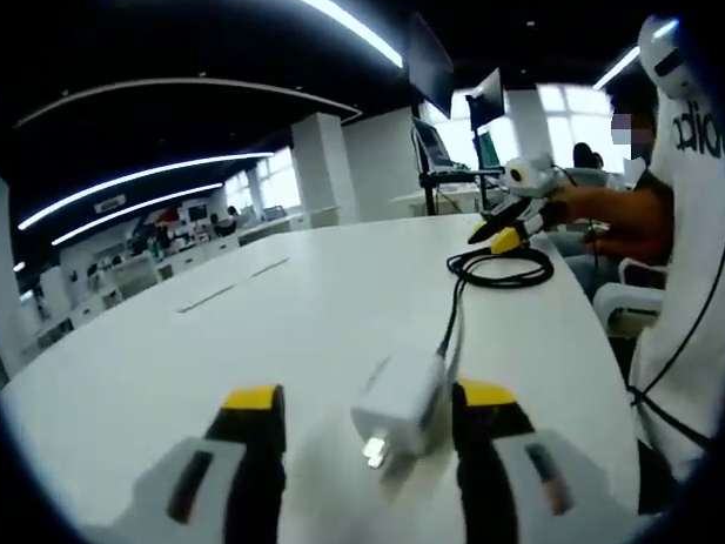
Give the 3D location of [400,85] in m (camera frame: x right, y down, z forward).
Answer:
(0.675, -3.394, 3.520)

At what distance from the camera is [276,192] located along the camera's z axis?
6143 millimetres

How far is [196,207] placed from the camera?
4332mm

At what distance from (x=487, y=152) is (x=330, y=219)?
3353mm

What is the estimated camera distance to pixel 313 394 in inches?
6.09

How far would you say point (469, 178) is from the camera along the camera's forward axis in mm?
828

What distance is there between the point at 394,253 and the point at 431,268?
126mm

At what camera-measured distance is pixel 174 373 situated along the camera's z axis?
190 millimetres

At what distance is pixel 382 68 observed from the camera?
2.881 m

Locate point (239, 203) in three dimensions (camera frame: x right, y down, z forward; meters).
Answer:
(-3.529, -1.944, 6.266)

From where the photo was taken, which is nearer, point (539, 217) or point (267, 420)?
point (267, 420)

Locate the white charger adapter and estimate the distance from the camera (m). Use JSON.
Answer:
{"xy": [397, 405], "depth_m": 0.092}

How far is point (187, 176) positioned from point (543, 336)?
682.0cm

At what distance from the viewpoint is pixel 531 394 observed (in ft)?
0.352

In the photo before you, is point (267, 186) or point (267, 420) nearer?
point (267, 420)

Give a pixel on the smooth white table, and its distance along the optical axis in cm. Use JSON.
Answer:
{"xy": [219, 355], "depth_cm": 21.9}

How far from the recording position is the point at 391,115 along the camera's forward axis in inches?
181.37

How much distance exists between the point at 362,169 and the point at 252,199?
322.1 cm

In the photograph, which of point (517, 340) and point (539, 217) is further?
point (539, 217)
